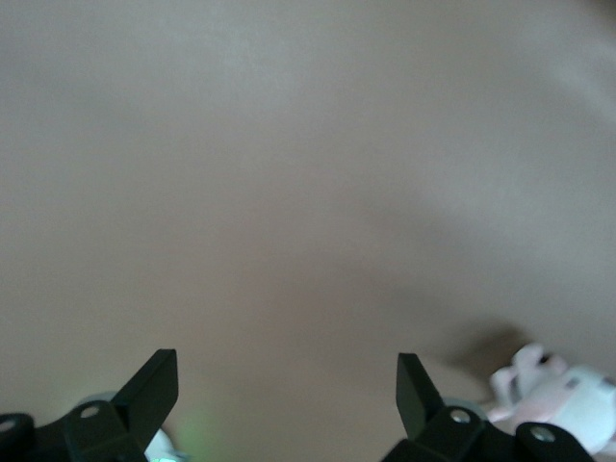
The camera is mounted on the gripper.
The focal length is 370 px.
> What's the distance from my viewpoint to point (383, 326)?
58.1 centimeters
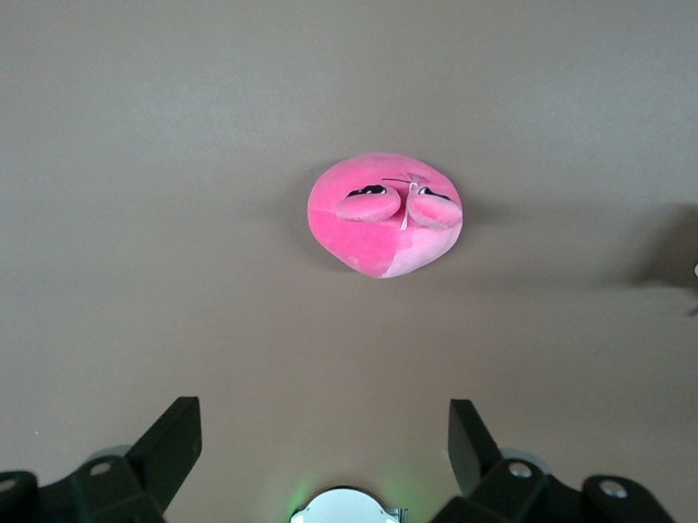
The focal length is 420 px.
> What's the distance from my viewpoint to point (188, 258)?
58.7 centimeters
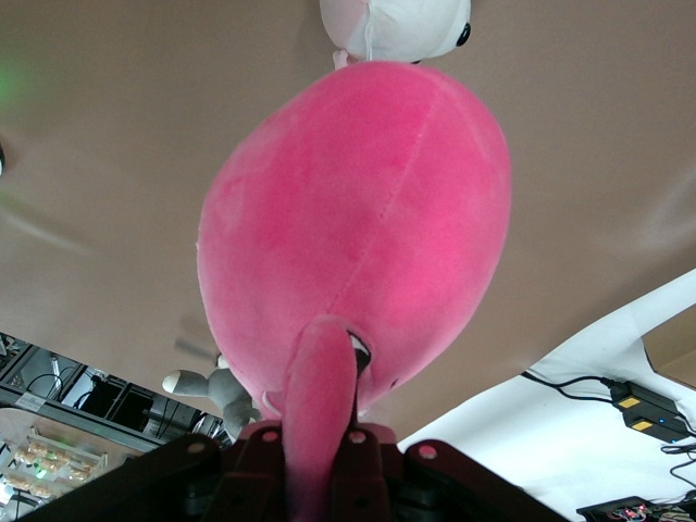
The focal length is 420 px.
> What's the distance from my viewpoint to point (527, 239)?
55.9 centimeters
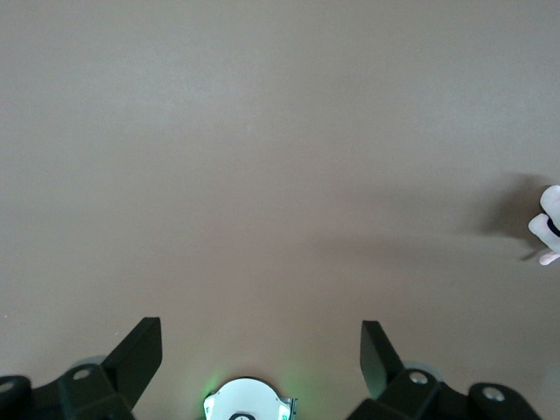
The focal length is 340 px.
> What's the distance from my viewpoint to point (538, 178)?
56.5 centimeters
